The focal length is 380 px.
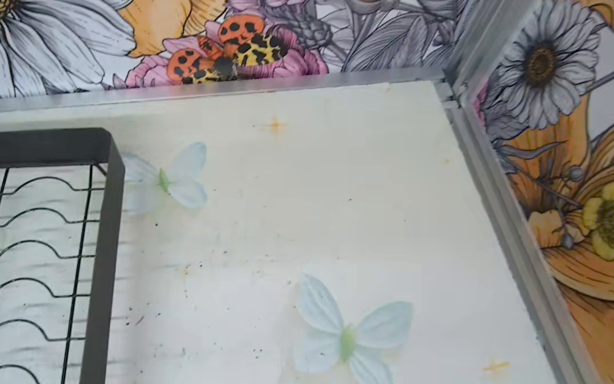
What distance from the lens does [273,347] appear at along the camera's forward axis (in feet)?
1.082

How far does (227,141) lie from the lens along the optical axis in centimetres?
43.6

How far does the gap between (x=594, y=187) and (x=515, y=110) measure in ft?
0.419

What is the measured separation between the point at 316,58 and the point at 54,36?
0.319m

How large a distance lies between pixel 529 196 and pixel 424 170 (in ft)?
0.423

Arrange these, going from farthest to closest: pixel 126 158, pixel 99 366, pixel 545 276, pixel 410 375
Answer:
pixel 545 276 → pixel 126 158 → pixel 410 375 → pixel 99 366

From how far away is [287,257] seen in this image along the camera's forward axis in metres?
0.376

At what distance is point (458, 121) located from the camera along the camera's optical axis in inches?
20.16

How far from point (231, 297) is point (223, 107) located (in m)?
0.223

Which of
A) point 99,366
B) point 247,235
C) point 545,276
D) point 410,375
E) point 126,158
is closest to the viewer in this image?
point 99,366

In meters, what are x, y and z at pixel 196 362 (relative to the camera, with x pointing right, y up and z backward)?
(-0.096, -0.139, -0.311)

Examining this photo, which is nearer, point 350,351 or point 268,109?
point 350,351

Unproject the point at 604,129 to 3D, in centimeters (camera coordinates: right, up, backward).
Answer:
(25.5, 5.0, -40.9)

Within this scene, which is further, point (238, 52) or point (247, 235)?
point (238, 52)

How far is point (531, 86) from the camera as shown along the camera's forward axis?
485mm

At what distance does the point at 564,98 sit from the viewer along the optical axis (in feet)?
1.464

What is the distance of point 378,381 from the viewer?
332 mm

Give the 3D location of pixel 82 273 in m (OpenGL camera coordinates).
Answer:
(-0.205, -0.070, -0.312)

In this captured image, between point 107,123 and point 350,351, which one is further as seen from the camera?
point 107,123

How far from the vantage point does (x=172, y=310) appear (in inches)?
12.97

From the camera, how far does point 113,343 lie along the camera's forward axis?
306mm

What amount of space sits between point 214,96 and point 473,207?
311 millimetres

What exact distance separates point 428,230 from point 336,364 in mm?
161
